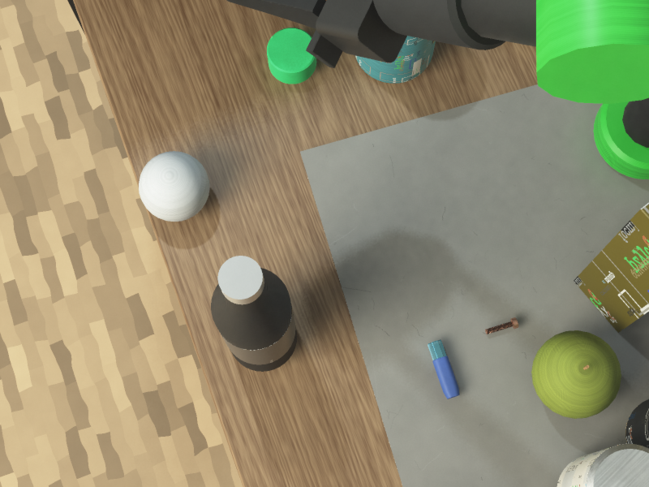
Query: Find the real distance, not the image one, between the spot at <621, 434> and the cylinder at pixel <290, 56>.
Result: 439mm
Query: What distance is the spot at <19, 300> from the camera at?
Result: 1626mm
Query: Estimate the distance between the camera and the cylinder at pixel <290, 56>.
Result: 995mm
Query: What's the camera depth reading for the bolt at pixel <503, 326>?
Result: 949mm
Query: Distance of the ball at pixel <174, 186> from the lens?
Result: 932mm
